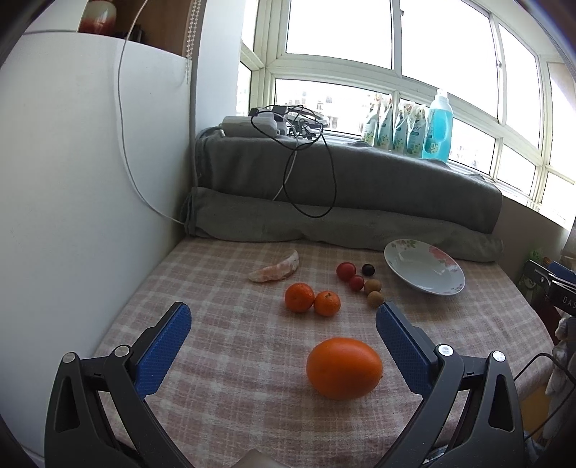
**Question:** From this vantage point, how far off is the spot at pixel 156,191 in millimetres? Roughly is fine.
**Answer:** The spot at pixel 156,191 lies at roughly 358 millimetres from the camera.

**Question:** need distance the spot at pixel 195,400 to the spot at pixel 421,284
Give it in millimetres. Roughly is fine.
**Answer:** Taking depth into account, the spot at pixel 195,400 and the spot at pixel 421,284 are 399 millimetres apart.

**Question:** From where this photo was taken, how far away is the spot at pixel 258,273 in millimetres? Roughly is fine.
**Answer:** The spot at pixel 258,273 is at a depth of 350 millimetres.

